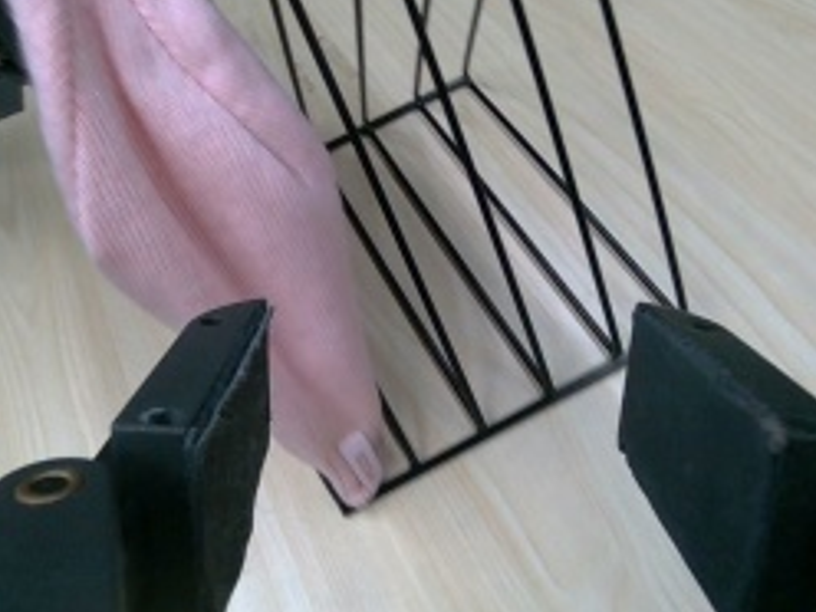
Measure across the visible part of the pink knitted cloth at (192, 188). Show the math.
Real size ≈ 6.4 cm
Edge pixels: (100, 261), (295, 109)
Size in pixels = √((295 − 100)² + (261 − 109)²) = 247 px
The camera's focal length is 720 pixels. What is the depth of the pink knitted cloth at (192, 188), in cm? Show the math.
Distance = focal length × real size / size in pixels = 720 × 6.4 / 247 = 18.7 cm
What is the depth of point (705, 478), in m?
0.081
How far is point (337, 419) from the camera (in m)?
0.244
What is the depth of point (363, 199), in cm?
37.0
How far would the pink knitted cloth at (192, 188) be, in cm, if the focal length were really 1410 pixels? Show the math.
Distance = focal length × real size / size in pixels = 1410 × 6.4 / 247 = 36.5 cm
